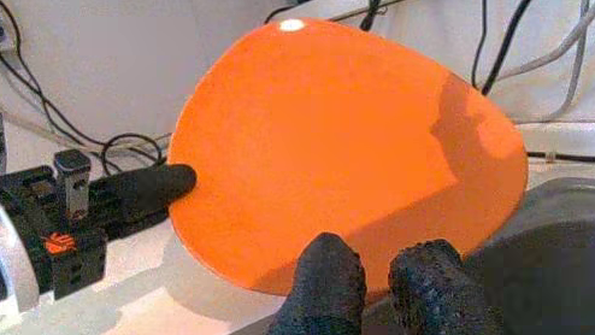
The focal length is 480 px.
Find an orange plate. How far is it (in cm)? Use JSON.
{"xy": [320, 127], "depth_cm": 34.0}
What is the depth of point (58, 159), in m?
0.214
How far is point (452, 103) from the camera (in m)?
0.346
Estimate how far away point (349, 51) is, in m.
0.365
